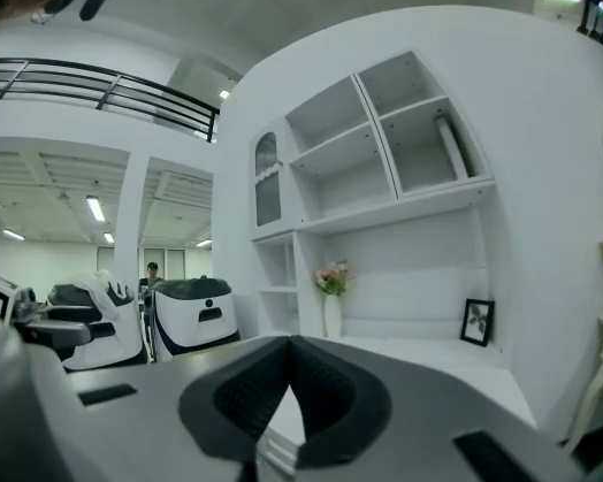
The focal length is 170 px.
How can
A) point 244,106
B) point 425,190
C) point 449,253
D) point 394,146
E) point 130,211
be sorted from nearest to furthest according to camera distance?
point 425,190 < point 449,253 < point 394,146 < point 130,211 < point 244,106

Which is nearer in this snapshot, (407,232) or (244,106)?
(407,232)

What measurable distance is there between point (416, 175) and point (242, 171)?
136.3 cm

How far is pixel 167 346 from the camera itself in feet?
2.540

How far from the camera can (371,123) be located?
54.8cm

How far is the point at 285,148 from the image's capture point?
2.570 feet

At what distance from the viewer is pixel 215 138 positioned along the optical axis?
86.14 inches

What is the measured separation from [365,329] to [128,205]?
2108 mm

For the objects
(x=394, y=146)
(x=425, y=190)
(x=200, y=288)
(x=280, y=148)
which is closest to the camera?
(x=425, y=190)

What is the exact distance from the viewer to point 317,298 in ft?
2.515

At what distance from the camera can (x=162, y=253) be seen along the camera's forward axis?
15.188 ft

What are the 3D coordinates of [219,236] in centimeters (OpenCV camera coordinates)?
(-84.4, -5.4, 167.1)

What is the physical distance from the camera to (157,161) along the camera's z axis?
4.784 ft

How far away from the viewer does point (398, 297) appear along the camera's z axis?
0.665 metres

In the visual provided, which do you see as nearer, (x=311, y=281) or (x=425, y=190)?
(x=425, y=190)

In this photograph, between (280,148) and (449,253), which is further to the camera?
(280,148)

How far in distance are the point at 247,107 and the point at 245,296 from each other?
1924 mm

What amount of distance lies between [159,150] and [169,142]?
168 millimetres

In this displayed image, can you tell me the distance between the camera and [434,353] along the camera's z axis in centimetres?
45.1

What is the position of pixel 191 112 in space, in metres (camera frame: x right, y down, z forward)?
(-1.593, -1.962, 1.985)

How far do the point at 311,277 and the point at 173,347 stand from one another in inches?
36.78

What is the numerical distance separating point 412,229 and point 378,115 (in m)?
0.458

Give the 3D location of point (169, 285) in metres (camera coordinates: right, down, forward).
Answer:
(-0.833, 0.279, 0.905)
